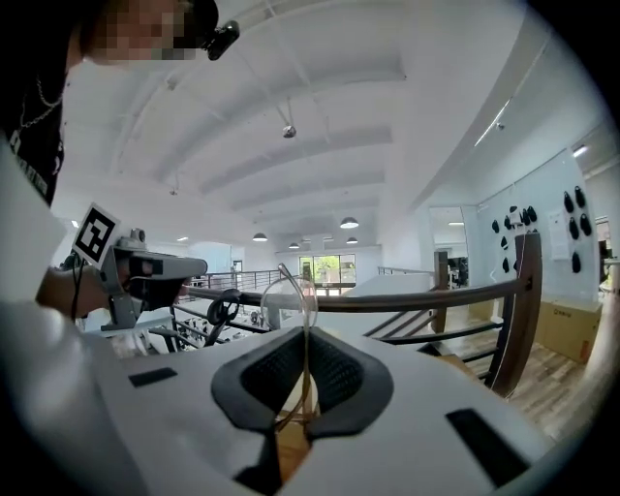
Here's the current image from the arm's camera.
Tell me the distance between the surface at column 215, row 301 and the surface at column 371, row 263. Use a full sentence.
Taking depth into account, the surface at column 215, row 301 and the surface at column 371, row 263 are 6.92 meters apart.

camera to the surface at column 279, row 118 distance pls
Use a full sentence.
From the viewpoint of this photo, the surface at column 279, row 118 is 1.99 meters away.

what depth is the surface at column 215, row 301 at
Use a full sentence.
The surface at column 215, row 301 is at a depth of 0.58 meters.

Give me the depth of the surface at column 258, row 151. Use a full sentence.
By my estimate, the surface at column 258, row 151 is 2.77 meters from the camera.

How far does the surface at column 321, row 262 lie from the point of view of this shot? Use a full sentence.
From where the picture was taken, the surface at column 321, row 262 is about 7.15 meters away.

